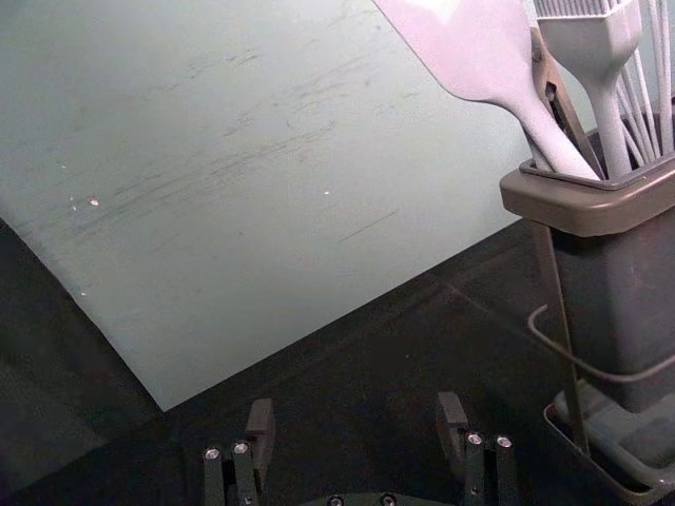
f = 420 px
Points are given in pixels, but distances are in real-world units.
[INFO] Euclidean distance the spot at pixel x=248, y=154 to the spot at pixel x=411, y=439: 494 millimeters
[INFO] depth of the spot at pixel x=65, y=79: 554 millimeters
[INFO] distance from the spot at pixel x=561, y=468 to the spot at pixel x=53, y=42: 711 millimeters
